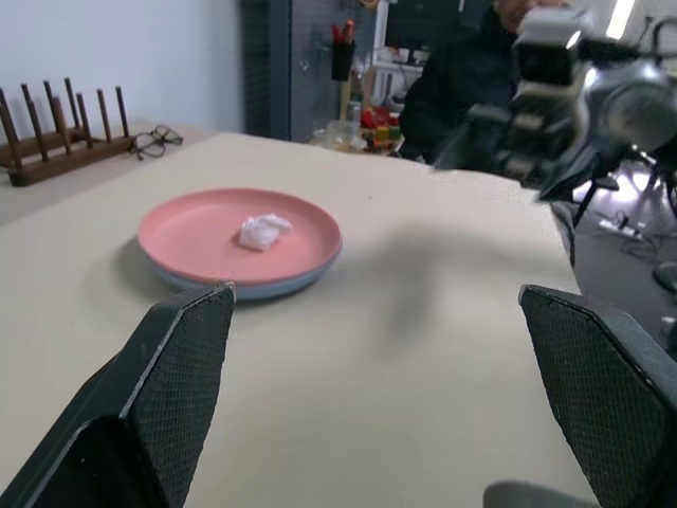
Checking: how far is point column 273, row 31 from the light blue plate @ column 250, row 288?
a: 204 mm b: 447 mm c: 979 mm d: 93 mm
c
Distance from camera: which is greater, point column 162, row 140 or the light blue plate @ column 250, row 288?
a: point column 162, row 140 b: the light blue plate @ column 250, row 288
a
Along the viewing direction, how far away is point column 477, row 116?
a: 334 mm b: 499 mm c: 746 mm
a
